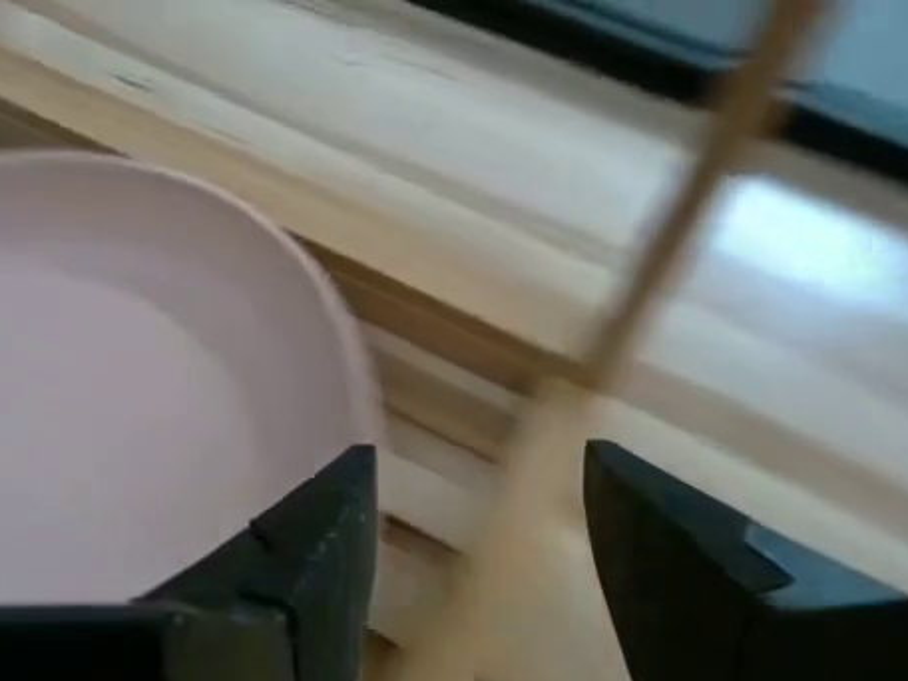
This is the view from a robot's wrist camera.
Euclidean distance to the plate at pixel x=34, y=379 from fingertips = 6 in.
